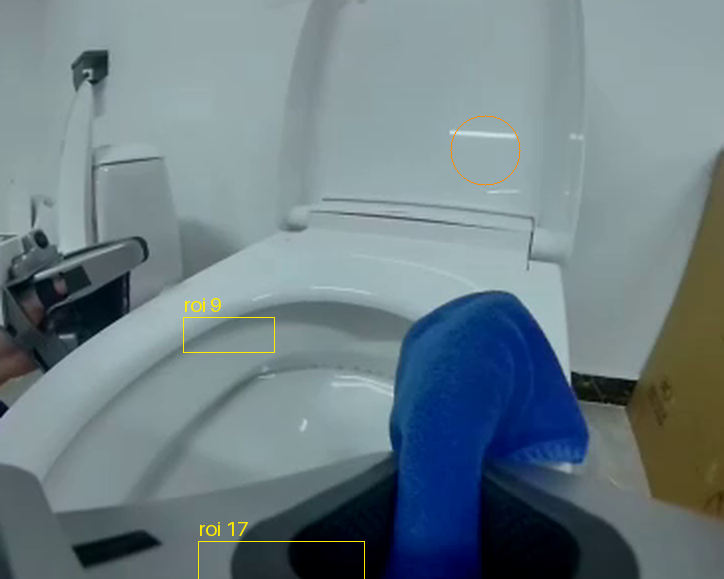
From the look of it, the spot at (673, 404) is 35.8 cm from the camera.
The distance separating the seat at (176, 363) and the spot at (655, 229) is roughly 76.0 cm.
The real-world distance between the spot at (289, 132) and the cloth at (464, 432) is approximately 44.6 cm.
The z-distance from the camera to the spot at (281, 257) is 35.9 cm.
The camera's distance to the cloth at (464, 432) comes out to 8.3 cm.
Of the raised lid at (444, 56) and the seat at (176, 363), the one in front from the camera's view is the seat.
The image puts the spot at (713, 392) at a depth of 25.7 cm.
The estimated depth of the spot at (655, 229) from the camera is 40.0 cm.
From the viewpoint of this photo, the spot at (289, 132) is 41.3 cm away.
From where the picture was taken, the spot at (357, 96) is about 39.5 cm away.
